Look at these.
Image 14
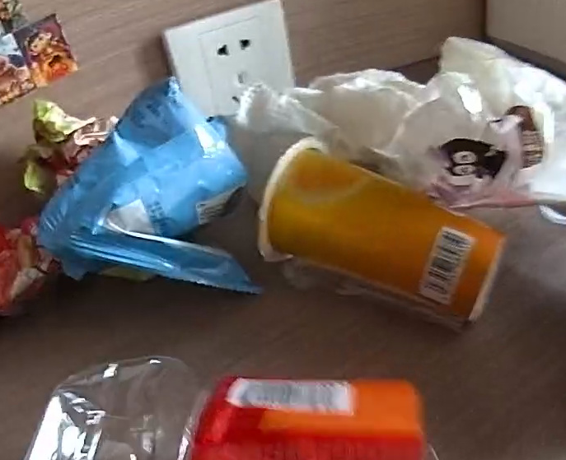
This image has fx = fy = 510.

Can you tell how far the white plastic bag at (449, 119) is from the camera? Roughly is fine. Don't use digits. eighteen centimetres
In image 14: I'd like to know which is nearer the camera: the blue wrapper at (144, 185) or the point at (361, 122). the blue wrapper at (144, 185)
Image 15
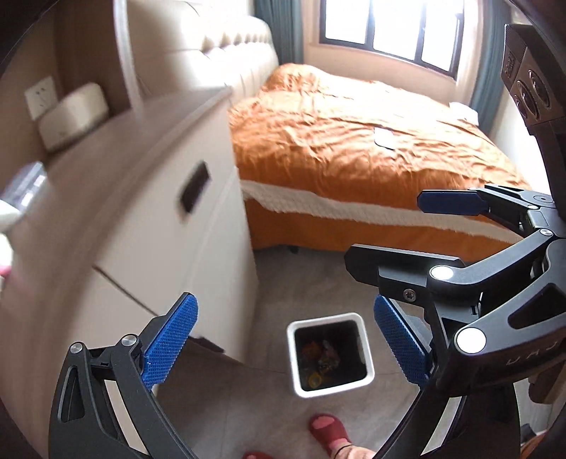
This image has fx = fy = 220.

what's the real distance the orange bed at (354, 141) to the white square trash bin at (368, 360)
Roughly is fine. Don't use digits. seventy-one centimetres
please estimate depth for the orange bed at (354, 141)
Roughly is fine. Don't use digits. seventy-one centimetres
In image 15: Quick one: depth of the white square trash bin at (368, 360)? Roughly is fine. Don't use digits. forty-six centimetres
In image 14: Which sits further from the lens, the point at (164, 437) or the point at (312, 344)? the point at (312, 344)
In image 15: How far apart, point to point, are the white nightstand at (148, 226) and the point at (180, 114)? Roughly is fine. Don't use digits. thirteen centimetres
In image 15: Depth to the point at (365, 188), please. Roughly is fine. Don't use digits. sixty-two centimetres
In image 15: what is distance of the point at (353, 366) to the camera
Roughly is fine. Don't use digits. fifty-six centimetres
